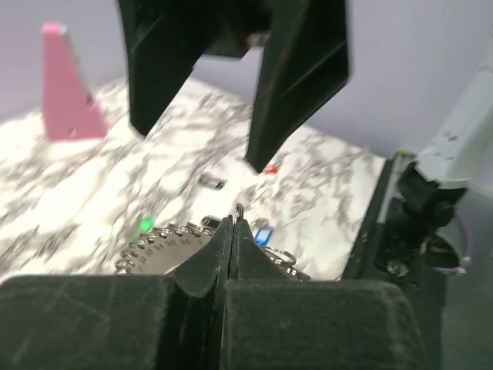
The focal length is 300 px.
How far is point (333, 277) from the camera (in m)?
0.462
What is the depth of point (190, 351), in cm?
5.4
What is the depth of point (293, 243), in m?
0.497
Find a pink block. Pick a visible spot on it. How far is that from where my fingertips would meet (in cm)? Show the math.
Where the fingertips would meet: pixel (235, 226), depth ≈ 14.9 cm
Pink block: pixel (72, 115), depth ≈ 57.4 cm
Forward = object depth − fingertip depth = 57.4 − 14.9 = 42.5 cm
Right of the fingertips ≈ -33.1 cm
Down from the fingertips ≈ -16.0 cm
Total distance = √(forward² + right² + down²) = √(42.5² + (-33.1)² + (-16.0)²) = 56.2 cm
